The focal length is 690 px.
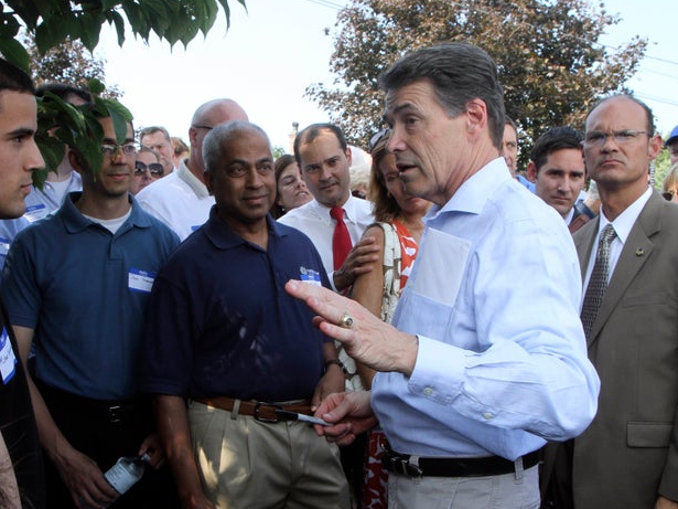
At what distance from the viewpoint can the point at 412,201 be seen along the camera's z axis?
11.6 feet

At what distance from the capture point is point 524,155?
57.6 ft

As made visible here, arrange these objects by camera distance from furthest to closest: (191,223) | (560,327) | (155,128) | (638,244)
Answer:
(155,128) → (191,223) → (638,244) → (560,327)

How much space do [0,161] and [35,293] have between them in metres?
0.94

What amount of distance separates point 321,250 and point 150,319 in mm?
1692

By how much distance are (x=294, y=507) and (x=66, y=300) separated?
1.38 metres

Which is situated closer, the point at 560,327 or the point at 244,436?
the point at 560,327

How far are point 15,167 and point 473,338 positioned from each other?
1.60 m

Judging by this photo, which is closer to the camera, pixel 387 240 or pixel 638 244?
pixel 638 244

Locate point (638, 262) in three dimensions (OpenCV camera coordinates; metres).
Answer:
(1.25, 0.03, 2.85)

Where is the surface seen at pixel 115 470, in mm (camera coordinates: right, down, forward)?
(-975, 942, 3023)

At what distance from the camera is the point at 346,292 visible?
12.8 ft

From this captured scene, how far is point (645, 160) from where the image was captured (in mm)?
3238

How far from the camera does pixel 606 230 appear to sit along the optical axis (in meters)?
3.16

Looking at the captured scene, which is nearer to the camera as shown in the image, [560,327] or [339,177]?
[560,327]

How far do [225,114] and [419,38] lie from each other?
13.7 m

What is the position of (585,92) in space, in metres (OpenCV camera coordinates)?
(6.07, -3.98, 16.78)

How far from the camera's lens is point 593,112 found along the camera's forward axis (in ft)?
11.3

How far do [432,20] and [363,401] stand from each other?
1637cm

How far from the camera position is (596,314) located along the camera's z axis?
294cm

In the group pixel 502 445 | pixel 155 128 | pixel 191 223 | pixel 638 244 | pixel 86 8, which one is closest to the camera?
pixel 502 445

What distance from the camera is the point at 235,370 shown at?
296cm

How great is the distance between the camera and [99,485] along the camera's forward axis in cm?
299
